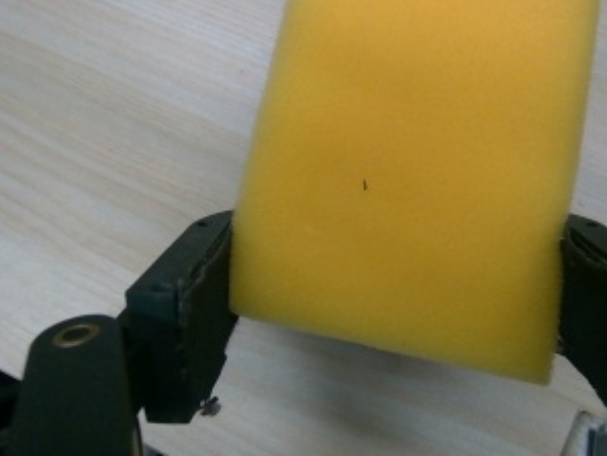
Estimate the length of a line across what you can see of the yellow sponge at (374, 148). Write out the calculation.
True size ≈ 6.7 cm
Edge pixels: (257, 134), (573, 174)
Size in the image = √((573 - 257)² + (174 - 134)²) = 319 px
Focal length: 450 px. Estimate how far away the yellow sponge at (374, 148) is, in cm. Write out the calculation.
Depth = focal length × true size / size in the image = 450 × 6.7 / 319 = 9.5 cm
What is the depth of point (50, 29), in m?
0.176
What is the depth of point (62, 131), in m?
0.166
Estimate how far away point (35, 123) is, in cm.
16.7
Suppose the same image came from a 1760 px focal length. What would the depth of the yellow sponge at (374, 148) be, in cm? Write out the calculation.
Depth = focal length × true size / size in the image = 1760 × 6.7 / 319 = 37.0 cm
